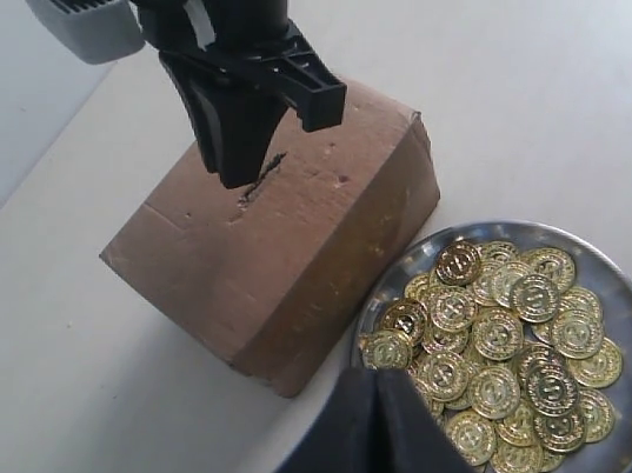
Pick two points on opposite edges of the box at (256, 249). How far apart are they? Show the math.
Real size ≈ 19.3 cm
Edge pixels: (190, 335), (378, 95)
Size in the image = √((378 - 190)² + (335 - 95)²) = 305 px
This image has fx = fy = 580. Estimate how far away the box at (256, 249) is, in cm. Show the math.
Distance = focal length · real size / size in the image = 580 · 19.3 / 305 = 36.7 cm
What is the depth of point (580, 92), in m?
0.47
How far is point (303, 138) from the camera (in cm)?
38.4
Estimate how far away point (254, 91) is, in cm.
27.7
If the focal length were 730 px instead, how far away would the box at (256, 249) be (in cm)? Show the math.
Distance = focal length · real size / size in the image = 730 · 19.3 / 305 = 46.2 cm
